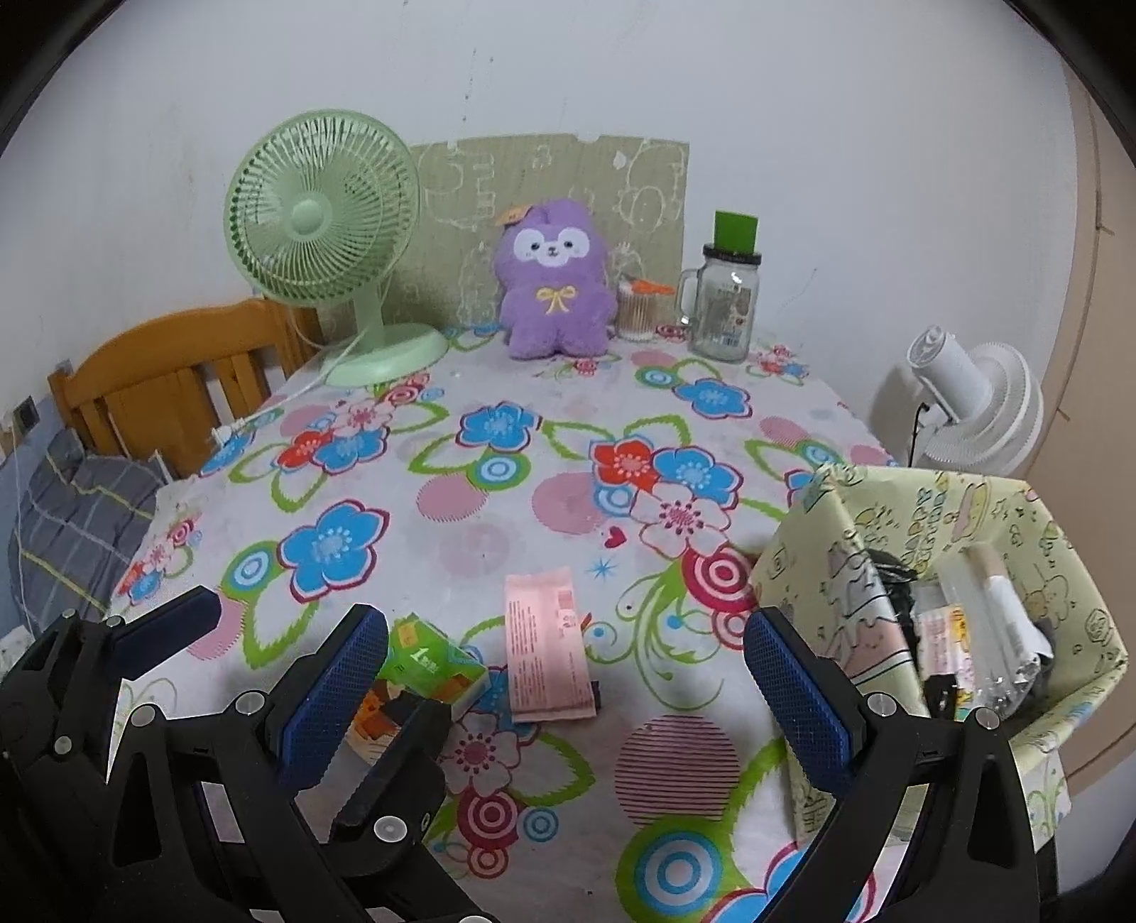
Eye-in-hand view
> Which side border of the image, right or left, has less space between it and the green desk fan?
Left
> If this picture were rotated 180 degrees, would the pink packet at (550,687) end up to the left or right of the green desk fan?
Left
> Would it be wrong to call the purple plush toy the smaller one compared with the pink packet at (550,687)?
Yes
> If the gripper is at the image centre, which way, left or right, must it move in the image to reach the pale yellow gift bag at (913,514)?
Right
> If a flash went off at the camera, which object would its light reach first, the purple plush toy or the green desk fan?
The green desk fan
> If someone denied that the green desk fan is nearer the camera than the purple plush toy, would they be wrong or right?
Wrong
